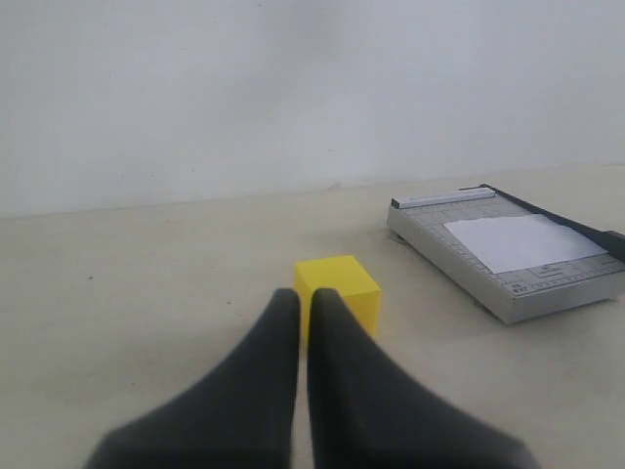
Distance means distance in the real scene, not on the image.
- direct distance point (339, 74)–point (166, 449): 67.1 cm.
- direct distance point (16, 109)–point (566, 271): 64.2 cm.
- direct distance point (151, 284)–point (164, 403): 16.6 cm.
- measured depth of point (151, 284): 50.6 cm.
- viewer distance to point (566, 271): 50.4 cm.
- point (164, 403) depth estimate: 36.6 cm.
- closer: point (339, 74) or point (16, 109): Point (16, 109).
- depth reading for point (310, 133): 70.5 cm.
